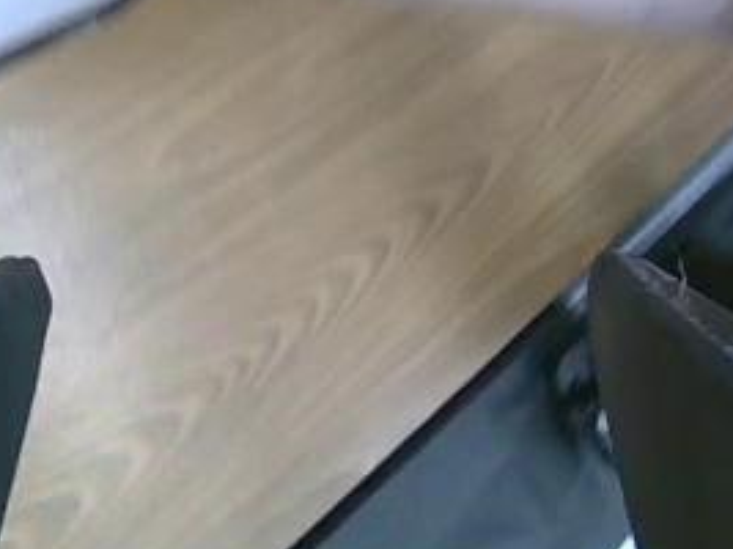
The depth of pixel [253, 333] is 38 centimetres.
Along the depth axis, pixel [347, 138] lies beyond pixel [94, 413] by 6 centimetres.
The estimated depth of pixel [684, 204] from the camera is 54 centimetres.
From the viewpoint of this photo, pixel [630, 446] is 14 centimetres away.
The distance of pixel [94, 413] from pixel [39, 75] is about 11 centimetres.
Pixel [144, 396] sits 35 centimetres from the camera.
